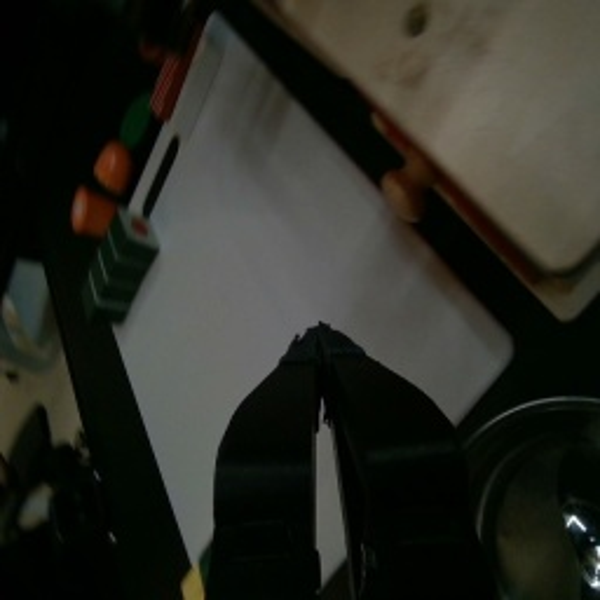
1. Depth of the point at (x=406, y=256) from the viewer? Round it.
Around 0.25 m.
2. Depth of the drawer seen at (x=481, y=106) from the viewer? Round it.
Around 0.12 m.
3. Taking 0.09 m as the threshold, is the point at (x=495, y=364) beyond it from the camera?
Yes.
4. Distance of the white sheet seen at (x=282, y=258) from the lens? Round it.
Around 0.31 m.
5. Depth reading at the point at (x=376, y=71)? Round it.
Around 0.15 m.
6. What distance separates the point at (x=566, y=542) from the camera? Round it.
Around 0.18 m.
